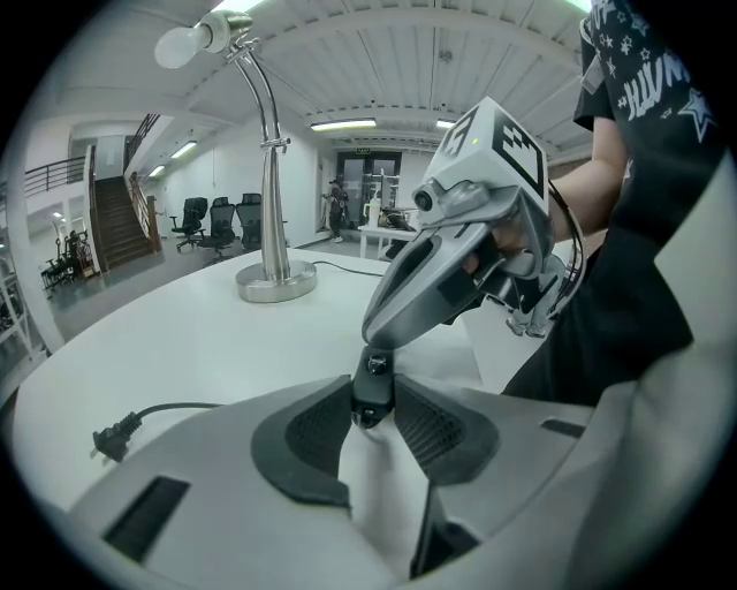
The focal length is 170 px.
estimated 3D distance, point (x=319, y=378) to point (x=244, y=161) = 391 cm
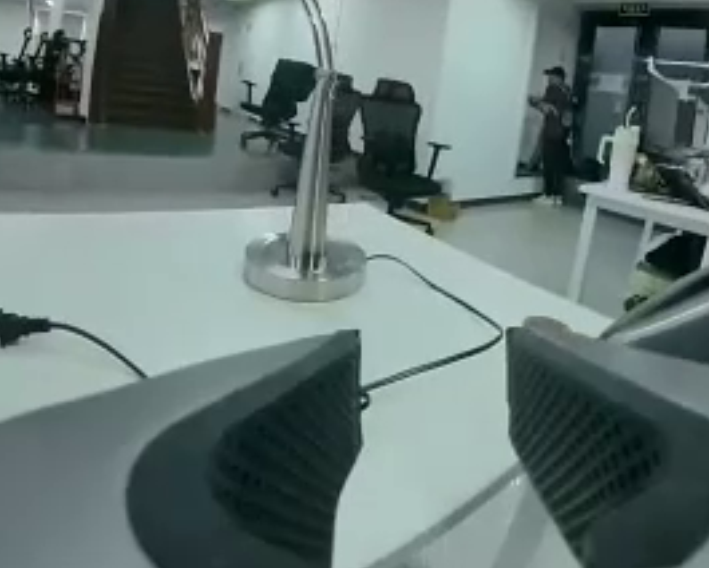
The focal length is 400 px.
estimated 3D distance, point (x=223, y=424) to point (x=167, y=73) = 565 cm
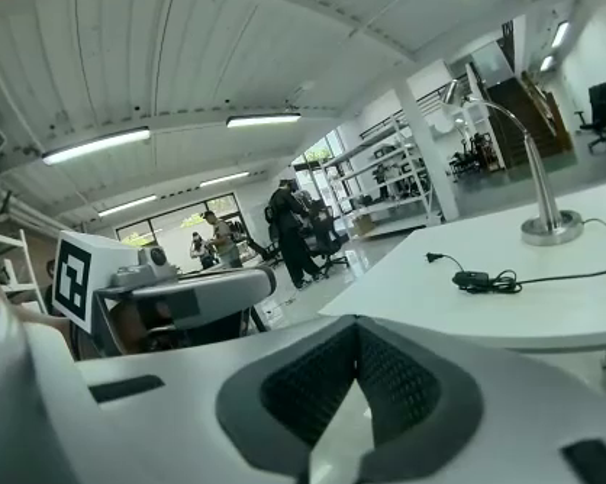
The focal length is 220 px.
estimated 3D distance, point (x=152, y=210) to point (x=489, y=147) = 818 cm
